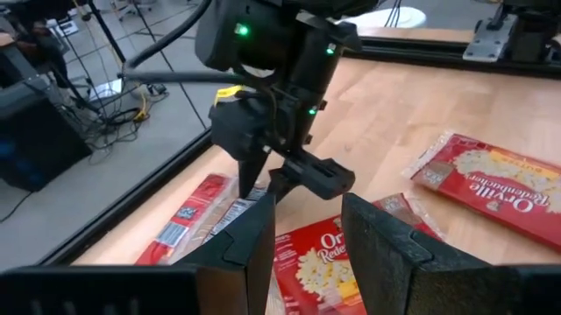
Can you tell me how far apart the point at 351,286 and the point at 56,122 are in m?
2.29

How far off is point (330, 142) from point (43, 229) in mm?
1906

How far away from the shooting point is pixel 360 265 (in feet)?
0.28

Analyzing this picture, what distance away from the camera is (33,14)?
2026 millimetres

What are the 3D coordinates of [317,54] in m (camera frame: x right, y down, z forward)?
(0.029, -0.089, 0.238)

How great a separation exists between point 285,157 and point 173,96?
2531 mm

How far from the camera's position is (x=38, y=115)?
1.78 meters

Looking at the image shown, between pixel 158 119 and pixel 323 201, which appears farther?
pixel 158 119

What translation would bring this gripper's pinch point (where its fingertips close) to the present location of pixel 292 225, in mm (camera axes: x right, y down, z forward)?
(1, 54, 210)

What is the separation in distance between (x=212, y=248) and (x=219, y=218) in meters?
0.27

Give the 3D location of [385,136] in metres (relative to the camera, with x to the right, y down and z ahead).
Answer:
(0.144, -0.034, 0.400)

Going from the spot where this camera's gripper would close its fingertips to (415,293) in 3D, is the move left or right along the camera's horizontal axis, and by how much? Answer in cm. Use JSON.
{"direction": "right", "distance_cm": 1.7}

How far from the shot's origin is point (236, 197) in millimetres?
349

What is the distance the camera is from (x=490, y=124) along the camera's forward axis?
377 millimetres

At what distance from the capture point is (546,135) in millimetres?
345

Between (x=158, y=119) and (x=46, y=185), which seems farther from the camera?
(x=158, y=119)

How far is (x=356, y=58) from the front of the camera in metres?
0.59

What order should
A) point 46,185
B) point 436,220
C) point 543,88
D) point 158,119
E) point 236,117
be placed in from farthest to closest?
point 158,119 → point 46,185 → point 543,88 → point 436,220 → point 236,117

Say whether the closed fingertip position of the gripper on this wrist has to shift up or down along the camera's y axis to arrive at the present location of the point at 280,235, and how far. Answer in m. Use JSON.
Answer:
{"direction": "down", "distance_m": 0.059}

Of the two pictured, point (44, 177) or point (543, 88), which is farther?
point (44, 177)

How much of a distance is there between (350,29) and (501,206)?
0.22 meters

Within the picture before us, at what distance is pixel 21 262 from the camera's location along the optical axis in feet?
4.75

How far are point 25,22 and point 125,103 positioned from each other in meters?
0.82

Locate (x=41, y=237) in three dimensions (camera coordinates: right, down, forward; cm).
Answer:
(-133.4, 42.8, 155.4)

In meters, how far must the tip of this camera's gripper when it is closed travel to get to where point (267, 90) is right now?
0.16

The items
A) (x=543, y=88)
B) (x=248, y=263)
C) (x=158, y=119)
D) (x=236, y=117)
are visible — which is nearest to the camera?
(x=248, y=263)

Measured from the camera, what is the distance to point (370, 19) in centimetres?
123.3
